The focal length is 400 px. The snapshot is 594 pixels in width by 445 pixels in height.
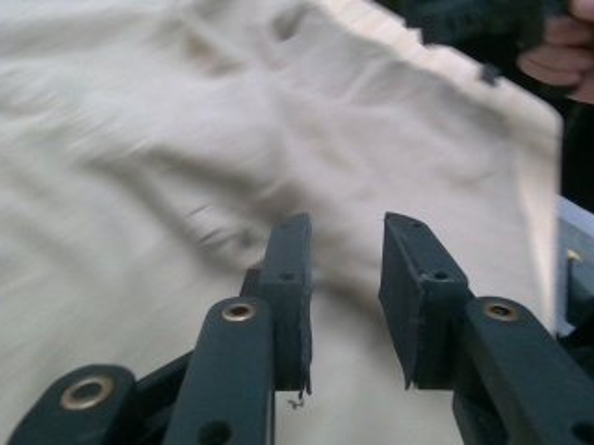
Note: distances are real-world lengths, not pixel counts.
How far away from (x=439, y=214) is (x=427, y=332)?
0.666 feet

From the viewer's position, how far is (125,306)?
0.17m

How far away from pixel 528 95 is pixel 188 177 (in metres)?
0.41

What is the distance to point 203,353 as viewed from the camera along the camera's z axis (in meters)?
0.06

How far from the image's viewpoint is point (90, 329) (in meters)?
0.16

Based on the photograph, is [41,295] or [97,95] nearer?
[41,295]

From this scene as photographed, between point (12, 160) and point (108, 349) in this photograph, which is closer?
point (108, 349)

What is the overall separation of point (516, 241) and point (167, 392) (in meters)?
0.27

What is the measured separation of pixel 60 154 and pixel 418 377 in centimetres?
20.2

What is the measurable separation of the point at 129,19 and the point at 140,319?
229mm

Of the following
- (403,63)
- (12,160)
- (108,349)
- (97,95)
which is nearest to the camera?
(108,349)

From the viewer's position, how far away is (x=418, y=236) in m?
0.09

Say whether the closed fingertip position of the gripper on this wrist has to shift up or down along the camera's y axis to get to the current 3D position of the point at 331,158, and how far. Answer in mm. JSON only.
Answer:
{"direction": "up", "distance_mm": 49}

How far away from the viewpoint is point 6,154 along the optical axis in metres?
0.20

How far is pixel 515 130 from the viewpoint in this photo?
382 millimetres

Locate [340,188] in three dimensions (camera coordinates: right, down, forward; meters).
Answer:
(0.026, -0.021, 0.243)

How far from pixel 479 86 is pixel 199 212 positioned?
354mm

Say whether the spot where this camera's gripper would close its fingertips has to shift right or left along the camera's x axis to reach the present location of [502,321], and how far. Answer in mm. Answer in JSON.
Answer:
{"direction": "right", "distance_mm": 21}

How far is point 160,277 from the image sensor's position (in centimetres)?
18.2

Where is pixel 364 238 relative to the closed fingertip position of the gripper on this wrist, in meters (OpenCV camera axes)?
(0.024, 0.001, 0.107)

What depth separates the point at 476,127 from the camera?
1.179 ft

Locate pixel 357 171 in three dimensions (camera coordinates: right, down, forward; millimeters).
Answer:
(39, -33, 261)

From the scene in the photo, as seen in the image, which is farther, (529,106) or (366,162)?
(529,106)

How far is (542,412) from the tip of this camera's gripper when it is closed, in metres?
0.07

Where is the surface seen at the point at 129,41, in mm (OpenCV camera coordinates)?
(-117, -126, 282)

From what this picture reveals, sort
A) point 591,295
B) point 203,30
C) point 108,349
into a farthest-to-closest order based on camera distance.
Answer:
point 591,295, point 203,30, point 108,349

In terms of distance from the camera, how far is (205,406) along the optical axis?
0.166 feet
